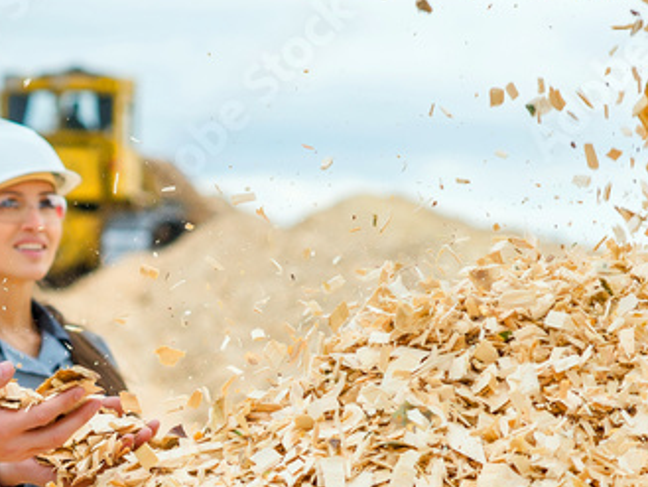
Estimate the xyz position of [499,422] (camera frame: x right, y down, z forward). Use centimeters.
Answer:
(32, 34, 270)

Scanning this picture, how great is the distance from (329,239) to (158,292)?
2.15m

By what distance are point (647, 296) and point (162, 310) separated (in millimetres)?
12520

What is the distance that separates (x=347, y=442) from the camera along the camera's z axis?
263cm

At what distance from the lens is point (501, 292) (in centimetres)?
306

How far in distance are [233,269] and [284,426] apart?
13345 mm

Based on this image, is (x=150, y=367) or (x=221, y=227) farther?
(x=221, y=227)

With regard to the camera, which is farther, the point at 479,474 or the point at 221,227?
the point at 221,227

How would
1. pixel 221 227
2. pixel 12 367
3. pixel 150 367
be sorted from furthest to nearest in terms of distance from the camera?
pixel 221 227, pixel 150 367, pixel 12 367

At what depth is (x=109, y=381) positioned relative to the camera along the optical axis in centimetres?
374

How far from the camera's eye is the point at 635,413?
284cm

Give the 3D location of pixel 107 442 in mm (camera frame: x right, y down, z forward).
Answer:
(-438, 404, 2789)

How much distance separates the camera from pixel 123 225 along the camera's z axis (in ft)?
56.8

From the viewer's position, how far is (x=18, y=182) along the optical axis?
4.02m

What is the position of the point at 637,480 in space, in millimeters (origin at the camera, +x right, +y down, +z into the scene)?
(564, 434, 2650)

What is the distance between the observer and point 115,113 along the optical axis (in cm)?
1566

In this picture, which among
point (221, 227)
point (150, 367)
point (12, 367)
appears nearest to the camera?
point (12, 367)

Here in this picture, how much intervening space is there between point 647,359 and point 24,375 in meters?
1.73

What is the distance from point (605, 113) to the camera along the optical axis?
12.2ft

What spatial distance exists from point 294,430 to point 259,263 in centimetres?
1396

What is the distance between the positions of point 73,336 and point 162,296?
1203 centimetres

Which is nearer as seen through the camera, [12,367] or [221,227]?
[12,367]

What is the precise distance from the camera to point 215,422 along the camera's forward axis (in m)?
2.84
